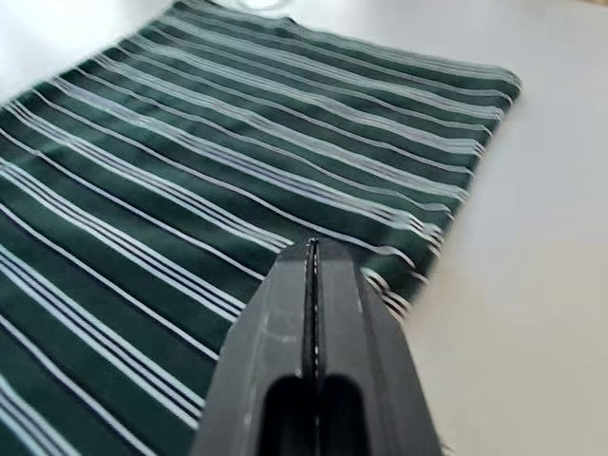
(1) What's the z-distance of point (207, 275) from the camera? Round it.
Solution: Around 14 cm.
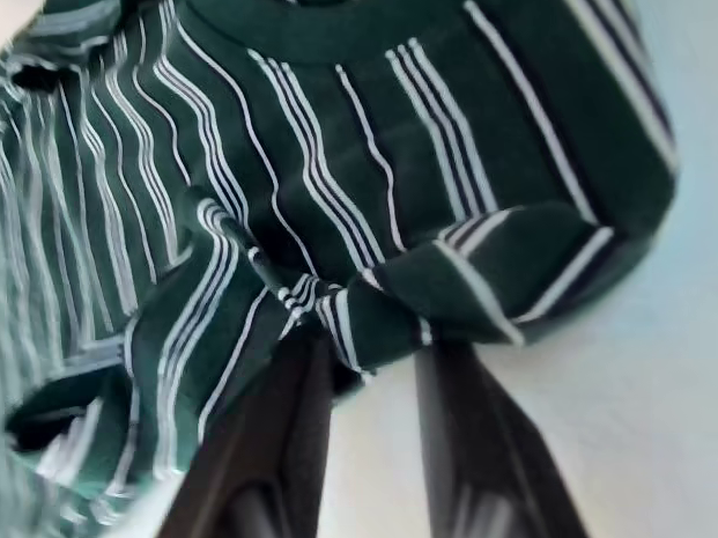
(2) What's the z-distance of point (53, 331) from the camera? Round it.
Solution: Around 20 cm.
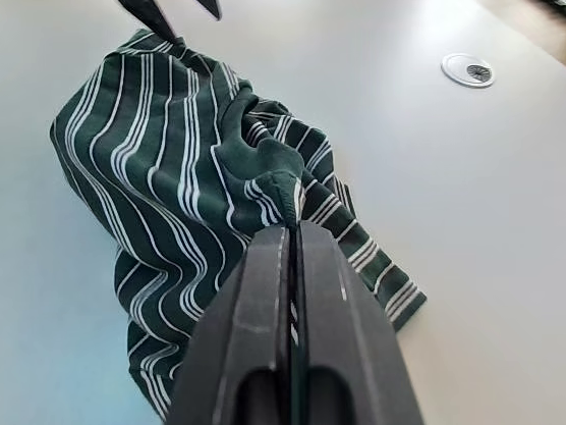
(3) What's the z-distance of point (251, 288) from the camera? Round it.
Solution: Around 7 cm.
